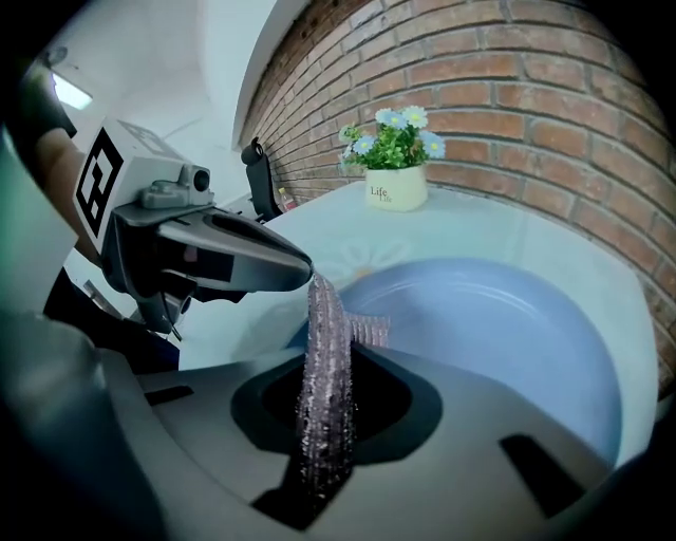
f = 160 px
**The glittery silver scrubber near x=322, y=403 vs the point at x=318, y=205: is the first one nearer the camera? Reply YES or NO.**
YES

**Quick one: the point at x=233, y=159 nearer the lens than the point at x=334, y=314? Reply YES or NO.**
NO

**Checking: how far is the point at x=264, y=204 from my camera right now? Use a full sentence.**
In camera coordinates, the point at x=264, y=204 has a depth of 46.4 in.

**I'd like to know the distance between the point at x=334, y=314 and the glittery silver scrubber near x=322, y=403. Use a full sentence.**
Measured in 3D, the distance from the point at x=334, y=314 to the glittery silver scrubber near x=322, y=403 is 1.9 in.

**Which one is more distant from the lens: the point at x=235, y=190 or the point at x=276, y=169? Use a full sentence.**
Between the point at x=235, y=190 and the point at x=276, y=169, the one lying at greater depth is the point at x=235, y=190.

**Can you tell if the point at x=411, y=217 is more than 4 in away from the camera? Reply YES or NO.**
YES

